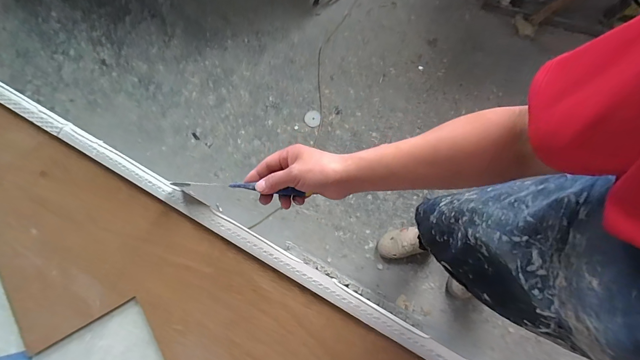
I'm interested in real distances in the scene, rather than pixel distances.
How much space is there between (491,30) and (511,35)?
0.11 meters

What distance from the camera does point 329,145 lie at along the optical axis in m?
1.35

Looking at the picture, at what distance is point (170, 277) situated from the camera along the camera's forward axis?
433 mm

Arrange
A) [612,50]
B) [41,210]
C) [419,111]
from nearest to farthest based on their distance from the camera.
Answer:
[612,50], [41,210], [419,111]

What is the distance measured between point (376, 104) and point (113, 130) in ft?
3.98

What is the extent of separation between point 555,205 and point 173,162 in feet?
4.49

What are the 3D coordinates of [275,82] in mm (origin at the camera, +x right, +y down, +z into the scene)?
(-211, -465, 1435)

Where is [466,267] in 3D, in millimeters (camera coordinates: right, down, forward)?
(377, 225, 776)

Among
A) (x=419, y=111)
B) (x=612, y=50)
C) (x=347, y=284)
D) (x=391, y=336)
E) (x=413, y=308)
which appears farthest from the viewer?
(x=419, y=111)

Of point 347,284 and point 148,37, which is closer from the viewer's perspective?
point 347,284

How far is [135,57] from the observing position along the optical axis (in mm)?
1459

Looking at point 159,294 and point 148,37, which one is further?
point 148,37

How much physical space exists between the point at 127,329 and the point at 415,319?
1.04m

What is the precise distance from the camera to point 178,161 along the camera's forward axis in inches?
53.78

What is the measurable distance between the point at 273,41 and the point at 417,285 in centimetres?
129.2

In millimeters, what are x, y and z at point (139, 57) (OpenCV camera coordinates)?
(-870, -592, 1457)

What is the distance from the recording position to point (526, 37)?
1.49m

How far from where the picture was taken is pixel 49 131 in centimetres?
45.6

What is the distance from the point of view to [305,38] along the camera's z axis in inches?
58.82

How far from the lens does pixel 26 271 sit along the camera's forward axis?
0.44m

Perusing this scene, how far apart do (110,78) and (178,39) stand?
0.37 metres

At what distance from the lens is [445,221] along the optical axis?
2.559 ft

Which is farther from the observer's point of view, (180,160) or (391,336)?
(180,160)
